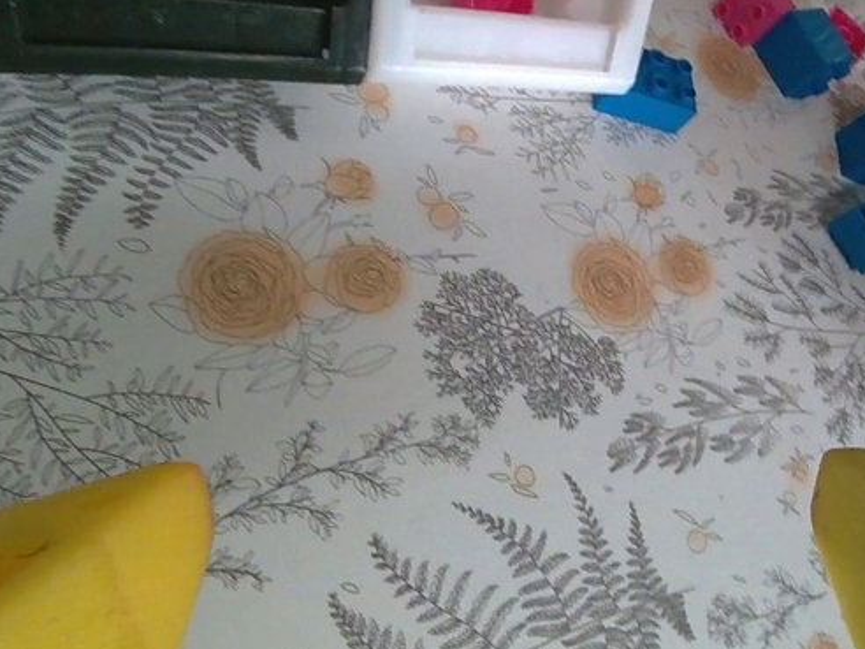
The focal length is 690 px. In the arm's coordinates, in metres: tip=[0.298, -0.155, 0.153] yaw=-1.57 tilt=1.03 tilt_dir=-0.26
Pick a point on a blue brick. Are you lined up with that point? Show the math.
Blue brick: at (651, 88)
Spot straight below the gripper: (325, 568)
Gap right in the image: about 0.121 m
Gap up in the image: about 0.204 m
Image right, in the arm's axes = (cos(yaw), sin(yaw)) = (cos(-1.57), sin(-1.57)) = (0.001, -1.000)
Image up, in the arm's axes = (-sin(yaw), cos(yaw)) = (1.000, 0.001)
Move = gap right * image right + gap up * image up = 0.121 * (0.001, -1.000) + 0.204 * (1.000, 0.001) = (0.204, -0.121) m
New position = tip + move = (0.298, -0.155) + (0.204, -0.121) = (0.502, -0.276) m
Distance to move = sqrt(0.204^2 + (-0.121)^2) = 0.237 m
Lined up (within 0.02 m)? 0.237 >= 0.02, so no
